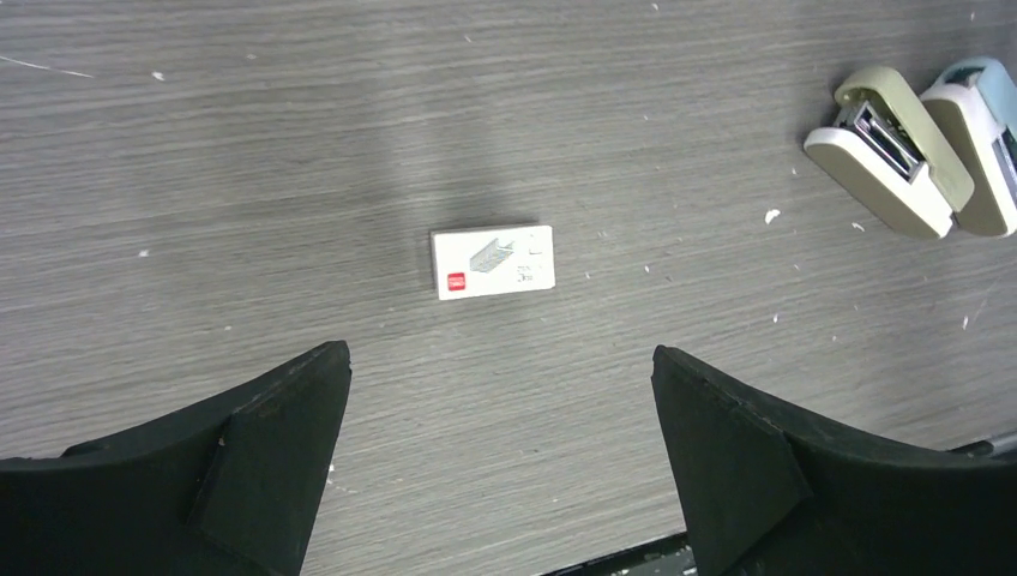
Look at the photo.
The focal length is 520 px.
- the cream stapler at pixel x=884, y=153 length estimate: 9.8 cm
